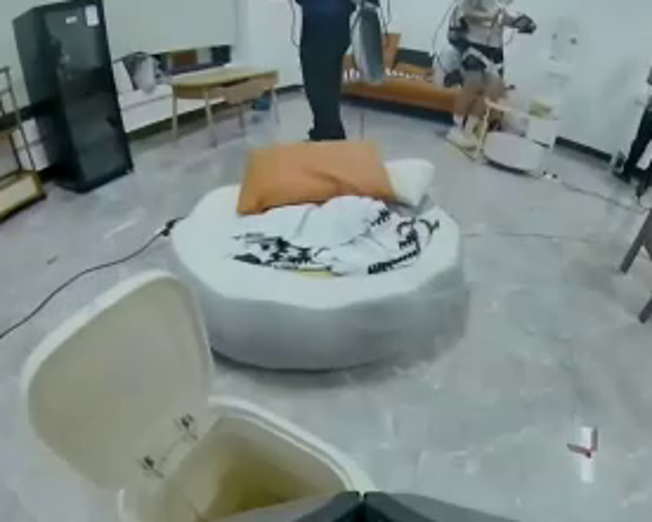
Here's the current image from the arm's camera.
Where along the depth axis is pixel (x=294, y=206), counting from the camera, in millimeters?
I'd say 1188 millimeters.
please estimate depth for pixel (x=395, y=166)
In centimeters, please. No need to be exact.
It's roughly 136 centimeters from the lens.
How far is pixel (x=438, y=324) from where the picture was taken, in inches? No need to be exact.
40 inches or so.
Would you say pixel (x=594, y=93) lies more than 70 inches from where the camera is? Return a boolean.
true
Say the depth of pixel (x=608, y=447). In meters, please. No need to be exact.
Somewhere near 0.73 meters.
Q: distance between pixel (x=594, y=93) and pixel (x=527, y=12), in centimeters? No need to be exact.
Estimated: 108 centimeters.
